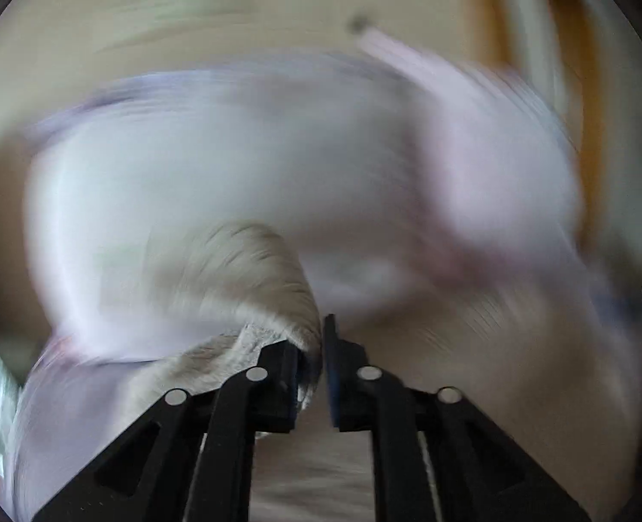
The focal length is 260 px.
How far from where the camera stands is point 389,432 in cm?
5.5

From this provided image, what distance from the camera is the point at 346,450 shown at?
0.159 m

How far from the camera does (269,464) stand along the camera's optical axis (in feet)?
0.488

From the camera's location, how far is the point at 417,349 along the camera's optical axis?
235 millimetres

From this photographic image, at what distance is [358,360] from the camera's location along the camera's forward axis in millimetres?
88

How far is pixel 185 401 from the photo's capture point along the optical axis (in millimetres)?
66

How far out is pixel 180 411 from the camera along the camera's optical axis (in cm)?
6.2

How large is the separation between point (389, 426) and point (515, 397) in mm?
213

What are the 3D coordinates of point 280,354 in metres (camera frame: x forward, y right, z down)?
(0.096, -0.015, 0.036)

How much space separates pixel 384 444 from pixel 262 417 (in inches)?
1.53

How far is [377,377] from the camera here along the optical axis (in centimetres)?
7.8

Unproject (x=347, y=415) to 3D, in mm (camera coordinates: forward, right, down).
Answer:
(68, 8, 46)

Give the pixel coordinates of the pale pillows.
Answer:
(270, 150)

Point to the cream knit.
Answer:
[244,279]
